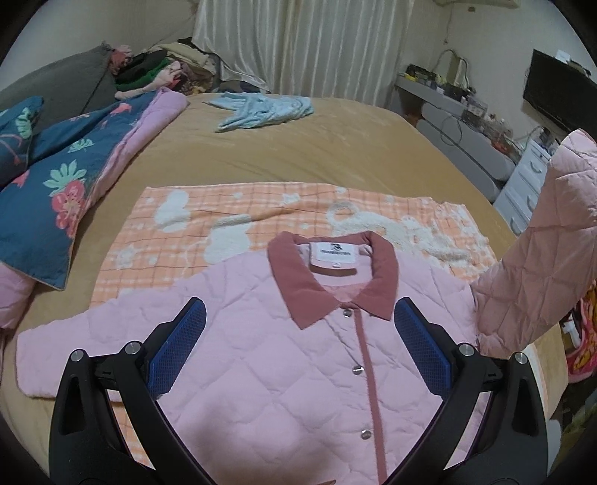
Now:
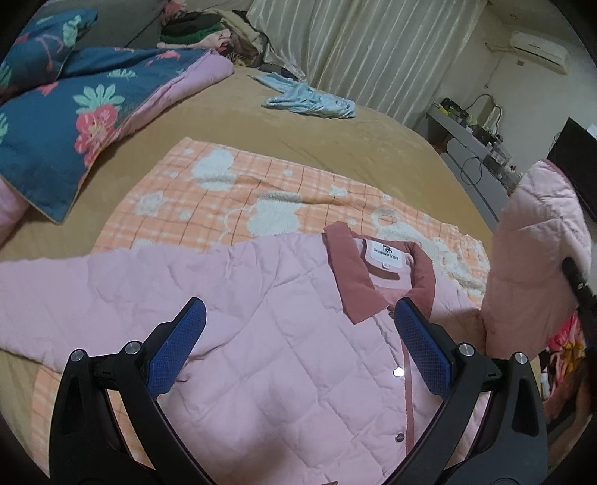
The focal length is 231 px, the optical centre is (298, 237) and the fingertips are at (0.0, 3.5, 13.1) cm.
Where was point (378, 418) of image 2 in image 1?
[337, 417]
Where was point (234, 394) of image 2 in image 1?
[196, 401]
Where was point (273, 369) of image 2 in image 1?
[226, 379]
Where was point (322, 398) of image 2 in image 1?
[275, 401]
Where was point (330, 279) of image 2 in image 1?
[274, 291]
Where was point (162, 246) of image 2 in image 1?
[137, 291]
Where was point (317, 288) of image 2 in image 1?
[263, 301]
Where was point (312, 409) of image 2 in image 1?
[266, 411]
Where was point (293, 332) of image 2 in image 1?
[242, 345]
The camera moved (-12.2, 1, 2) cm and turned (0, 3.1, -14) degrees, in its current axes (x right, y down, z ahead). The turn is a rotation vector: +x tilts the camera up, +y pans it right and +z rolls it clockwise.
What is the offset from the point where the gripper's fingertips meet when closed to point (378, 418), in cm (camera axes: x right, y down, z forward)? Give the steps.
Match in image 1: (337, 417)
Lens distortion: too large to triangulate
Depth by eye: about 21.0 cm
Right of the camera: about 10.2 cm
Down from the camera: about 22.9 cm
Offset = (right, down, depth) - fingertips = (10.2, 22.9, 21.0) - (0.0, 3.5, 13.1) = (10.2, 19.4, 7.9) cm
Between the fingers? no
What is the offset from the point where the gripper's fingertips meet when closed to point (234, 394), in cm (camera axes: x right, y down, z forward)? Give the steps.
Match in image 1: (196, 401)
Lens distortion: too large to triangulate
Depth by eye: about 18.5 cm
Right of the camera: about -6.3 cm
Down from the camera: about 15.8 cm
Offset = (right, down, depth) - fingertips = (-6.3, 15.8, 18.5) - (0.0, 3.5, 13.1) = (-6.3, 12.3, 5.4) cm
Between the fingers? no
